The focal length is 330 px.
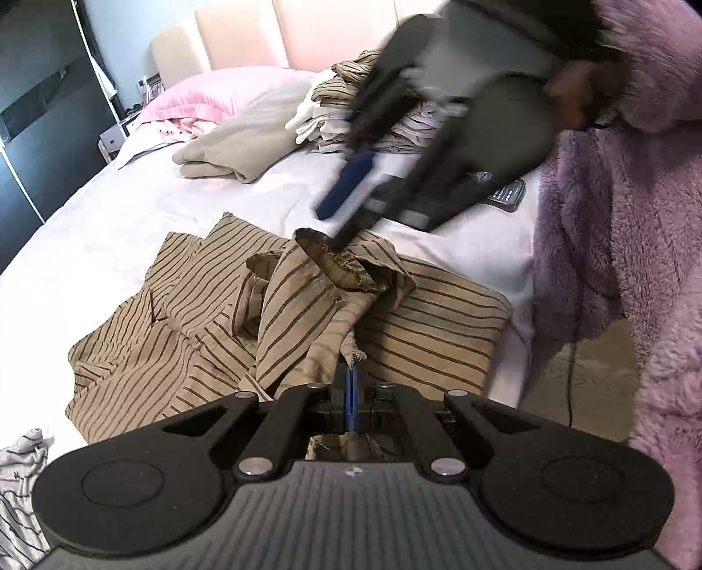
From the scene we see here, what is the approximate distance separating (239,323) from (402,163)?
0.347m

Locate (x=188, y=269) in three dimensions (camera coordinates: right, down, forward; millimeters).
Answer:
(-183, -26, 337)

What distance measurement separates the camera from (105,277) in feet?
1.470

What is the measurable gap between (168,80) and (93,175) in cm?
97.1

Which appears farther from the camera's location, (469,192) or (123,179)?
(123,179)

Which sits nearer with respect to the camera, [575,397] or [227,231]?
[227,231]

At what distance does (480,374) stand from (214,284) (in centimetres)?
26.1

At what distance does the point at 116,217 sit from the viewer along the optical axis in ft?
2.049

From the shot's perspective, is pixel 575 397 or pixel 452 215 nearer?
pixel 452 215

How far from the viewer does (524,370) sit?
9.34 inches

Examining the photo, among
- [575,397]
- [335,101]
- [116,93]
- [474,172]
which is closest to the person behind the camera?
[474,172]

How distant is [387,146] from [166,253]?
0.379 meters

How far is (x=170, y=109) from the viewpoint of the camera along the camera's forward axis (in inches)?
34.67

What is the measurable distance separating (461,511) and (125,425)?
30.3 cm

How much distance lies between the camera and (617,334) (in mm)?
704

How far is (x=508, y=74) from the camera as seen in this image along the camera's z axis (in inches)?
3.77

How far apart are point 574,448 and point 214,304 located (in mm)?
307

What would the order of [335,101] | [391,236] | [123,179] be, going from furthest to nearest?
[123,179], [335,101], [391,236]

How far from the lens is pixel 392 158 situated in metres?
0.483

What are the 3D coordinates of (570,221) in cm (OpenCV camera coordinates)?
(18.3, -5.9, 22.2)

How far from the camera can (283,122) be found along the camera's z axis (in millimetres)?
578

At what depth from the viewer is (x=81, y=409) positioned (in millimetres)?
239

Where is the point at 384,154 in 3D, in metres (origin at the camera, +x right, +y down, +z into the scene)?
(0.056, -0.224, 0.497)
